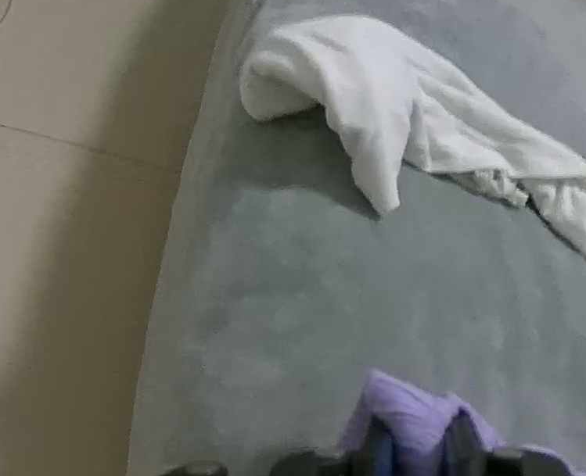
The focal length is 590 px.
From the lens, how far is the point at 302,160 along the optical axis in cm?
28.8

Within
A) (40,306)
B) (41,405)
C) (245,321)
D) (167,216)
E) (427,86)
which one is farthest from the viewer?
(167,216)

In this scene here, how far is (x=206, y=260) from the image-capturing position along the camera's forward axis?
25.6 cm

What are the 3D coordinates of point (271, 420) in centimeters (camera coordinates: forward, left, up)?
(19.3, 0.9, -6.2)

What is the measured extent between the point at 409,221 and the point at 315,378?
0.348 ft

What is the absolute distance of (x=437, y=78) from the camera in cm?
32.5

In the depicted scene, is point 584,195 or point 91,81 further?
point 91,81

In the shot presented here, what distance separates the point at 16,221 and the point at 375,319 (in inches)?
26.53

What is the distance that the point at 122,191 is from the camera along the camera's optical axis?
85.5 cm

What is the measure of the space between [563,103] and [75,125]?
0.74 m

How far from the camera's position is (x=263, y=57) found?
0.28 metres

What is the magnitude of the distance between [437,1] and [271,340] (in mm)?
499

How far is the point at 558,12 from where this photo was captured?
84.5 centimetres

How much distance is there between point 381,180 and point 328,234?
3.5cm

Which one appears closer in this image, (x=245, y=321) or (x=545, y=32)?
(x=245, y=321)

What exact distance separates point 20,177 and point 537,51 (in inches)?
28.69

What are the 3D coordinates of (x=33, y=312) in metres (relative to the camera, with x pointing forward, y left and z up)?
(0.675, 0.329, -0.084)

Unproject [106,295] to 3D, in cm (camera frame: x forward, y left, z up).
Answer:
(73.0, 24.6, -7.0)

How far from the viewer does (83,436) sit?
1.966ft

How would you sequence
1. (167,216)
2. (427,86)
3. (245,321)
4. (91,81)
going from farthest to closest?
1. (91,81)
2. (167,216)
3. (427,86)
4. (245,321)

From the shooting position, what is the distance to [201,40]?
120.7cm

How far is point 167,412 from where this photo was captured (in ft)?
0.71
